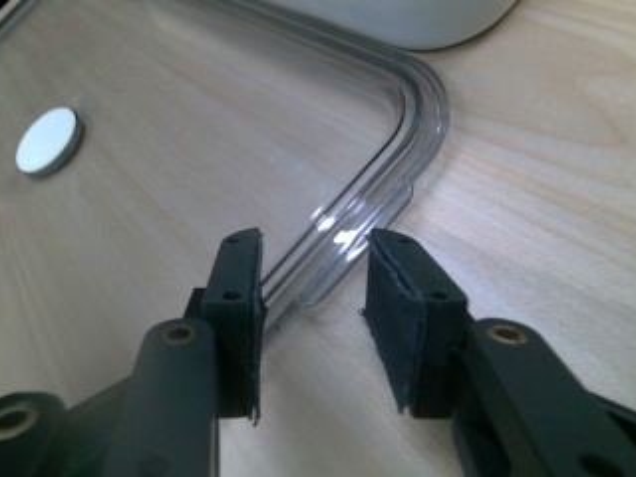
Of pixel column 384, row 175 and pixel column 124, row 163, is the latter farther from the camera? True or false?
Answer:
true
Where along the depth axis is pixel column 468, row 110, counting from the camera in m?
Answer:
0.127 metres
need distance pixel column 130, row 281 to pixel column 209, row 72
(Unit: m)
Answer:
0.091 metres
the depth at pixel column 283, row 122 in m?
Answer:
0.148 metres
